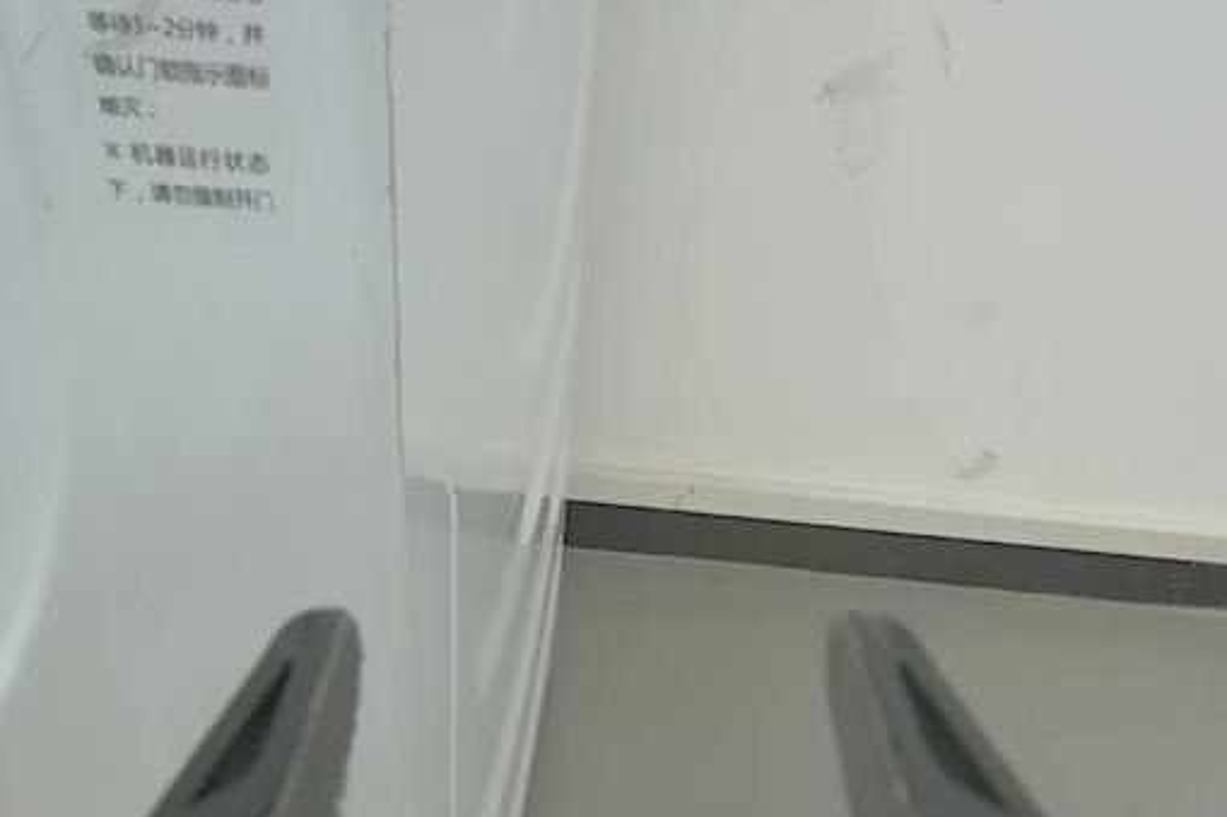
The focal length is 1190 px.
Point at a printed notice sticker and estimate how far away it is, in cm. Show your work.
Pixel: (177, 3)
Endpoints: (73, 66), (279, 42)
Span in pixels = sqrt((279 - 73)**2 + (66 - 42)**2) = 207 px
True span ~ 3.5 cm
Distance from the camera = focal length * true span / span in pixels = 1190 * 3.5 / 207 = 20.1 cm
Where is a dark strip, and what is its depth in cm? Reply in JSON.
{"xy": [606, 526], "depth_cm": 93.9}
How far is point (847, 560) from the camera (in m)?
0.928
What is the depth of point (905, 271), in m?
0.797
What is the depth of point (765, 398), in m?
0.865
